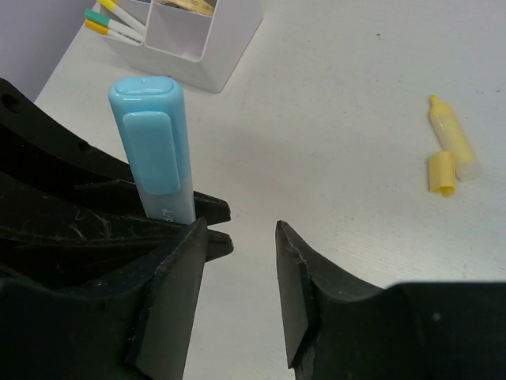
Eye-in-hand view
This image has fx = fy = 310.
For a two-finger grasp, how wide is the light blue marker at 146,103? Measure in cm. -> Approximately 2.2 centimeters.
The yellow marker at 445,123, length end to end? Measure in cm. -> Approximately 10.2 centimeters.
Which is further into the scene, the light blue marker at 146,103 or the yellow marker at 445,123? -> The yellow marker.
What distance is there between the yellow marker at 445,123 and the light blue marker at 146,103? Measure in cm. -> Approximately 33.7 centimeters.
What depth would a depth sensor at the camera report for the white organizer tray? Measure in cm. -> Approximately 43.0 centimeters.
